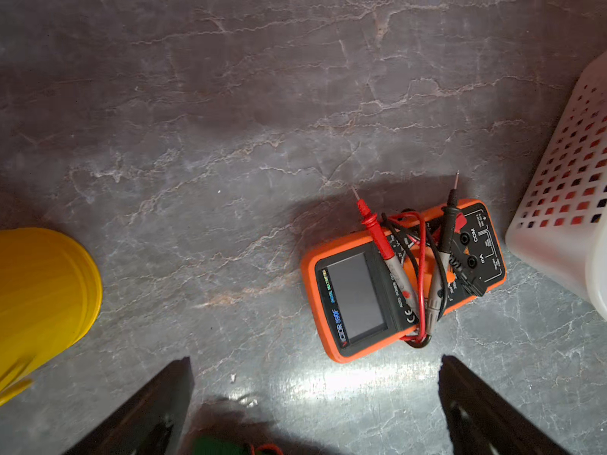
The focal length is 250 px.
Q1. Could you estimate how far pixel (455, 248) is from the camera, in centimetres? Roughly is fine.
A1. About 20 centimetres

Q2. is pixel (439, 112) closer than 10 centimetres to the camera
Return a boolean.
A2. False

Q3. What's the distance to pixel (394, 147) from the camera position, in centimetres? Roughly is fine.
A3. About 23 centimetres

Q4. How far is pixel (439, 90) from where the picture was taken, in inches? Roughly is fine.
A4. About 9 inches

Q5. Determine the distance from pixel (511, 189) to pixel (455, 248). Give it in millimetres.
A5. About 106 millimetres

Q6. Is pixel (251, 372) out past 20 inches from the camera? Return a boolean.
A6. False

